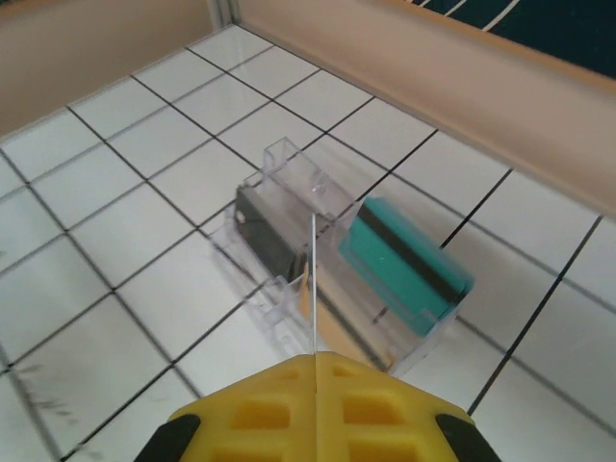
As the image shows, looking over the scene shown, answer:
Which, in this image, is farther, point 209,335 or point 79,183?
point 79,183

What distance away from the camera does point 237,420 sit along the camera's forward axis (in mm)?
68

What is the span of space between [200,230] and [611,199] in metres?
0.429

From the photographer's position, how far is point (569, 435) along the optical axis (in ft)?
0.918

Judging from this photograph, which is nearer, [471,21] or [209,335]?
[209,335]

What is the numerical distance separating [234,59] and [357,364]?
58.8 cm

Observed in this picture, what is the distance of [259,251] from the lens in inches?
12.99

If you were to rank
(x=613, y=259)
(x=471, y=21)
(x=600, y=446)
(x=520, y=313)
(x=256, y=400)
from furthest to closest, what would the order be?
(x=471, y=21) > (x=613, y=259) > (x=520, y=313) > (x=600, y=446) > (x=256, y=400)

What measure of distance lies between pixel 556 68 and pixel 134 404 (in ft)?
1.593

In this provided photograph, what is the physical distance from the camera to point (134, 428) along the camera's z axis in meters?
0.291

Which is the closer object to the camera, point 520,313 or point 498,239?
point 520,313

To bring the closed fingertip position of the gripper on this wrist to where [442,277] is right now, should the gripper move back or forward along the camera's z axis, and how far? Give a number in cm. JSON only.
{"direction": "forward", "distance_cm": 14.2}

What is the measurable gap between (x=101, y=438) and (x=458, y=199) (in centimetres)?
39.4

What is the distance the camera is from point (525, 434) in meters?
0.281

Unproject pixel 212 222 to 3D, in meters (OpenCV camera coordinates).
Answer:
(-0.101, -0.013, 0.402)

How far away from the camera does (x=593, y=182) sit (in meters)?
0.397

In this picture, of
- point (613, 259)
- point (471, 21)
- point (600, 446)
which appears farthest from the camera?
point (471, 21)

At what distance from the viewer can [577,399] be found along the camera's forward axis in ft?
0.963

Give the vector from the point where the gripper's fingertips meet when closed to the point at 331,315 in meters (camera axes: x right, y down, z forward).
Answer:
(0.015, 0.024, 0.184)

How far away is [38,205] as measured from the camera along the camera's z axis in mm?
423

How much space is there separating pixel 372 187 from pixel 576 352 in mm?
241

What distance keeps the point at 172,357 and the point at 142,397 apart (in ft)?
0.122

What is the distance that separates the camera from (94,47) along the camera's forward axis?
546mm

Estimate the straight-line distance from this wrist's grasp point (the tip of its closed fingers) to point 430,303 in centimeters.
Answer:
16.9

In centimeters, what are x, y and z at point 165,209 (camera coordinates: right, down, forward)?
(-15.6, -2.8, 41.4)

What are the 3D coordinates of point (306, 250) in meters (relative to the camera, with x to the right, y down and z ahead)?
(-0.001, 0.012, 0.286)

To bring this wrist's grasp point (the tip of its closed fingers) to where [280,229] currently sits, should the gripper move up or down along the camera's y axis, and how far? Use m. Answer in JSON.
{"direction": "up", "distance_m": 0.039}
